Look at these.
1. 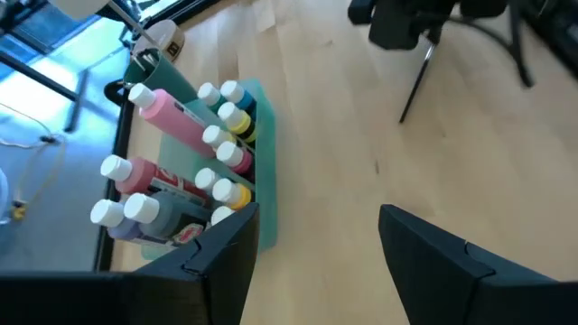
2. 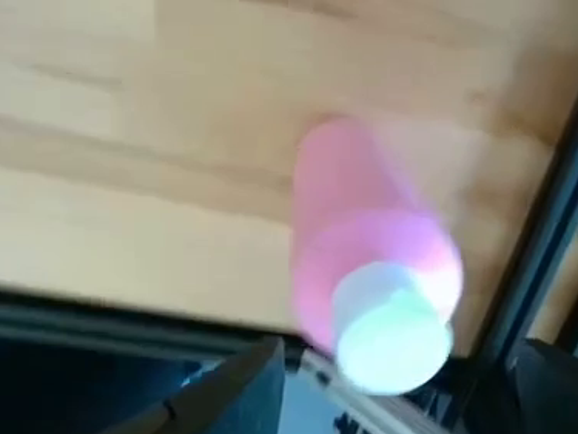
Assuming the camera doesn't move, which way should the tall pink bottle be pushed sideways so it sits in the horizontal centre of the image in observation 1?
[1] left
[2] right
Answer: [2]
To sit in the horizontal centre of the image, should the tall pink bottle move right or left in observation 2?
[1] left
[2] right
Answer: [1]
